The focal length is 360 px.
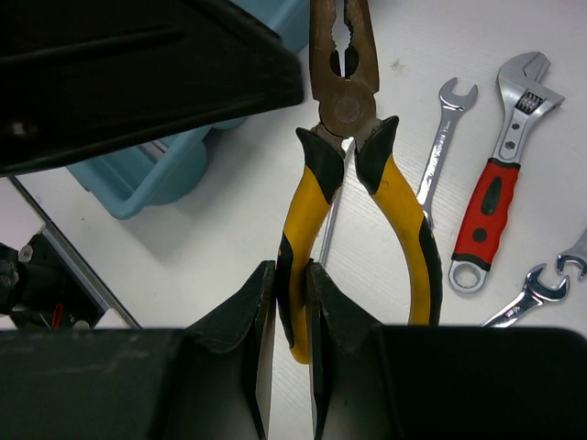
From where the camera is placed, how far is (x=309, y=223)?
0.426 ft

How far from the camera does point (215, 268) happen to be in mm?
431

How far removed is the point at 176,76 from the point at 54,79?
2.8 centimetres

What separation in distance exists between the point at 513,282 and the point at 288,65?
0.317m

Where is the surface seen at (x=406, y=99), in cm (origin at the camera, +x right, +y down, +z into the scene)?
(13.1, -13.4, 40.4)

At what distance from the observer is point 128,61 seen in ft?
0.285

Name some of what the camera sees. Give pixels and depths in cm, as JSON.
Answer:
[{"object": "yellow-handled pliers", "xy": [347, 106], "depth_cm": 11.8}]

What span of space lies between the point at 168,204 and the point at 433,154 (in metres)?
0.333

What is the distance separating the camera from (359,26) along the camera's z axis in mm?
112

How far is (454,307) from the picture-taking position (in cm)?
33.1

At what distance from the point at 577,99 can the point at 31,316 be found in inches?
27.06

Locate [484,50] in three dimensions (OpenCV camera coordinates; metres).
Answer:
(0.211, -0.182, 0.388)

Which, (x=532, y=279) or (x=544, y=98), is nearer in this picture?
(x=532, y=279)

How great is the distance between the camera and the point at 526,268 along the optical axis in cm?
32.0

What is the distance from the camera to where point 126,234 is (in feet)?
1.616

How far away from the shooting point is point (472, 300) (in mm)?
328

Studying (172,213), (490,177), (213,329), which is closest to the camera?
(213,329)

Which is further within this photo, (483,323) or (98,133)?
(483,323)
